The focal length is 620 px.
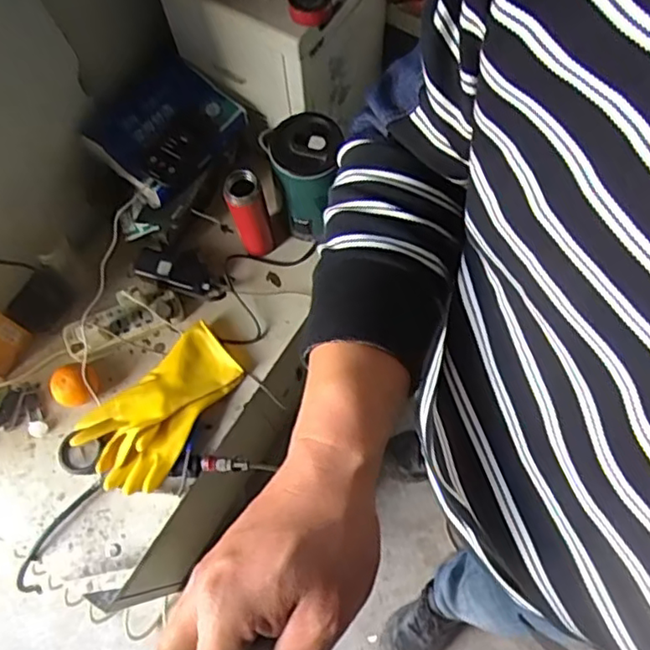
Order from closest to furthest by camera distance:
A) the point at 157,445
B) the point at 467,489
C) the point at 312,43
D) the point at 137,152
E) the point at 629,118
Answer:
the point at 629,118, the point at 467,489, the point at 312,43, the point at 137,152, the point at 157,445

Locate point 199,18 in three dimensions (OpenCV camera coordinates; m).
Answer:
(-0.140, -0.342, 0.693)

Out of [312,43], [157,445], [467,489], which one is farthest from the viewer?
[157,445]

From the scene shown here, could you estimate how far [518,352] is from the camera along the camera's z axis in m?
0.34

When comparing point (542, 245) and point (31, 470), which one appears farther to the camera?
point (31, 470)

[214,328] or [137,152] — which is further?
[214,328]

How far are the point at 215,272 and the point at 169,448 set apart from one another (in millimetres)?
269

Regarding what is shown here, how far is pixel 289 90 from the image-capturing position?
78.6cm

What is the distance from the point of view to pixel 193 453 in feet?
2.96

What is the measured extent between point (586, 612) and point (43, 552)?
0.80 metres

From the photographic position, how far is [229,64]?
0.77 meters

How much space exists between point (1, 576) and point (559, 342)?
1.18m

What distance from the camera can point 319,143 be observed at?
813mm

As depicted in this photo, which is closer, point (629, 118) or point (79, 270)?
point (629, 118)

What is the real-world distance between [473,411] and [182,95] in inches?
24.01

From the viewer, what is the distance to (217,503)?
3.880 ft

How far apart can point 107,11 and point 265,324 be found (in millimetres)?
463

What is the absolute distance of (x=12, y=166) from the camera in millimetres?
838

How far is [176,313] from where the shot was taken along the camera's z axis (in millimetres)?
934

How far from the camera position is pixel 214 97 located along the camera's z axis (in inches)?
31.99

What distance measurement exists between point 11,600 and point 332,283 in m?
1.09

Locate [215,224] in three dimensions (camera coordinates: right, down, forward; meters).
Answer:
(-0.165, -0.151, 0.934)

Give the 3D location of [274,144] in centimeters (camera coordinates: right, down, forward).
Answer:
(-6.6, -23.5, 80.5)
